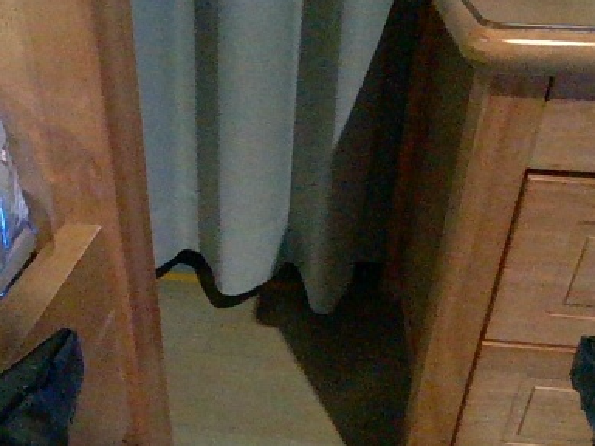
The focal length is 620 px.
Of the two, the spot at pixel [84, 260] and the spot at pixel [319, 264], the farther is the spot at pixel [319, 264].
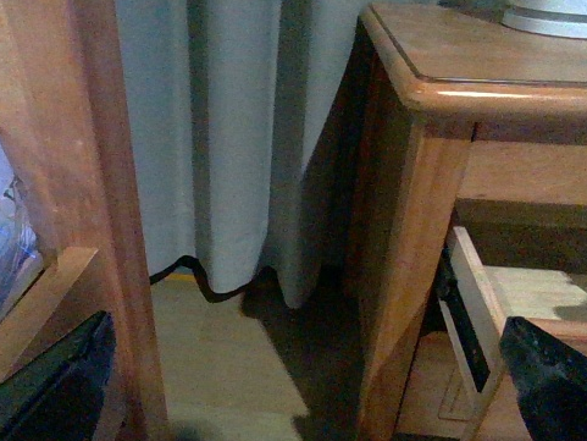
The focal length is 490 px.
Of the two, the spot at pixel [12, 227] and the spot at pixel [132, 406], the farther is the spot at pixel [132, 406].
